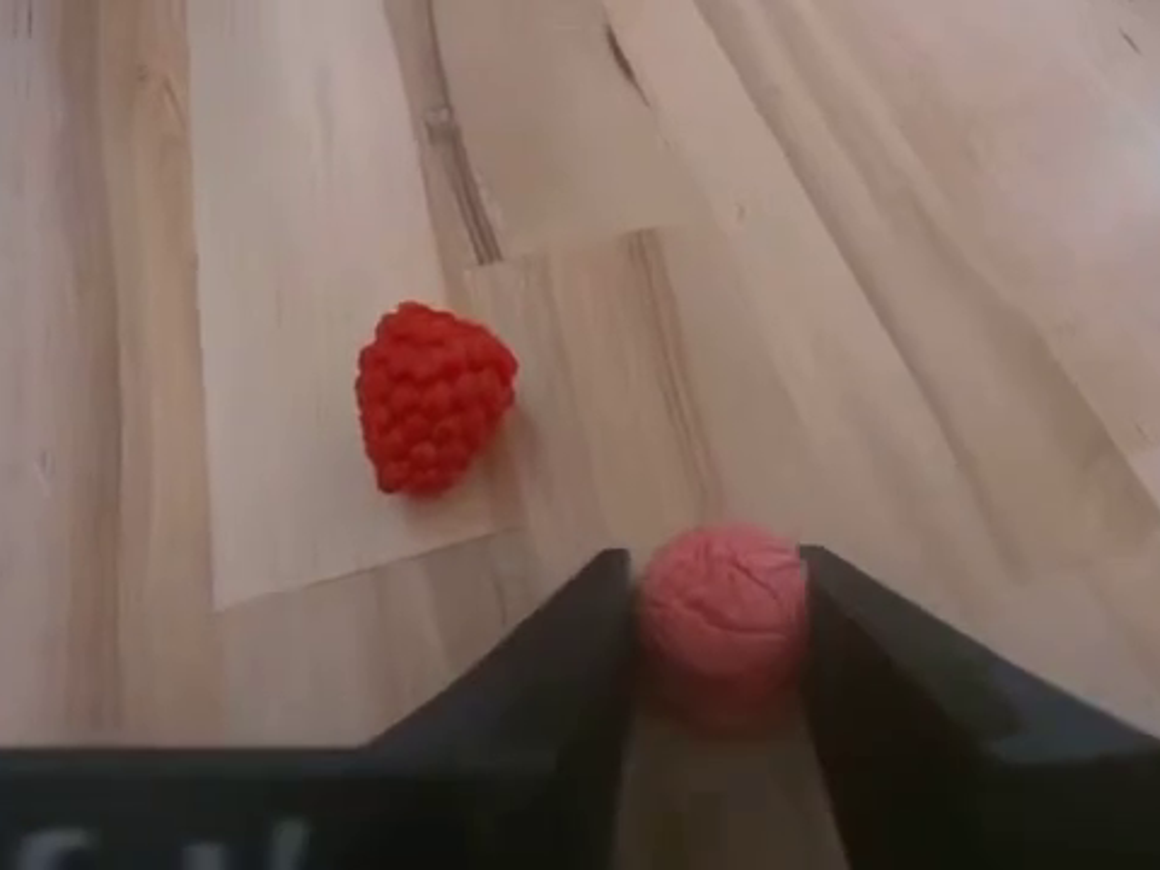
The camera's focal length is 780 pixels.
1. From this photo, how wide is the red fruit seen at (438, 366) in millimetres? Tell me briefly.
Edge to edge, the red fruit seen at (438, 366) spans 20 millimetres.
